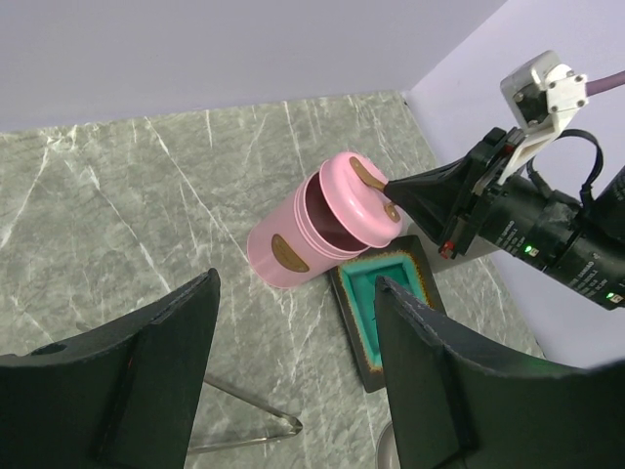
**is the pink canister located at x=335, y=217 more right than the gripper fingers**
yes

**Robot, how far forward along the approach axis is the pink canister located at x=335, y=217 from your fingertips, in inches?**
The pink canister located at x=335, y=217 lies ahead of the gripper tips, along the gripper axis, by 6.7 in.

